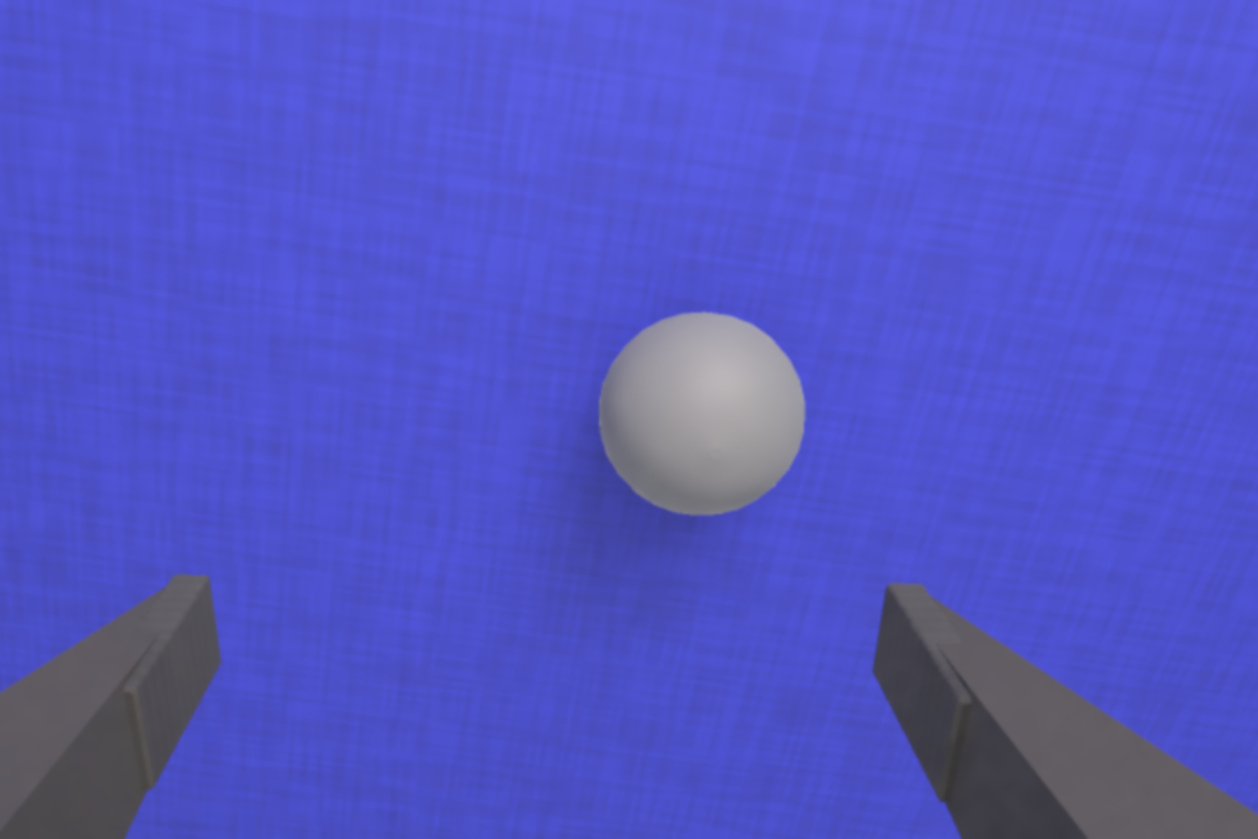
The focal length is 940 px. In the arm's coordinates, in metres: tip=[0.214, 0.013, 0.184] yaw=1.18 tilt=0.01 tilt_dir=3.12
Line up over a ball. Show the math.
Ball: pixel (701, 413)
Going straight down, the gripper lands at: (550, 339)
Error right in the picture ≈ 0.039 m
Error up in the picture ≈ -0.002 m
Picture right, in the arm's axes = (cos(yaw), sin(yaw)) = (cos(1.18), sin(1.18)) = (0.381, 0.925)
Picture up, in the arm's axes = (-sin(yaw), cos(yaw)) = (-0.925, 0.381)
Move = error right · picture right + error up · picture up = 0.039 · (0.381, 0.925) + (-0.002) · (-0.925, 0.381) = (0.017, 0.035) m
Target = tip + move = (0.214, 0.013) + (0.017, 0.035) = (0.231, 0.048) m
Distance to move = √(0.017² + 0.035²) = 0.039 m
Lined up already (within 0.02 m)? 0.039 ≥ 0.02, so no
